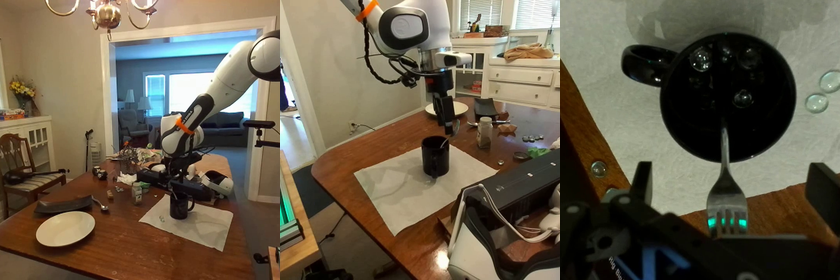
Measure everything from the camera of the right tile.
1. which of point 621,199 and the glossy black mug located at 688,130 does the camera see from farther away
glossy black mug located at 688,130
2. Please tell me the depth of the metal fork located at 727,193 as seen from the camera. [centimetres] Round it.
17
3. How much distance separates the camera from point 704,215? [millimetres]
328
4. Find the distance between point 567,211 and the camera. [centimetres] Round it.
10
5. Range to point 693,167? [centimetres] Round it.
30
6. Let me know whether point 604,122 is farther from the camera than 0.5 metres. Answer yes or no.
No
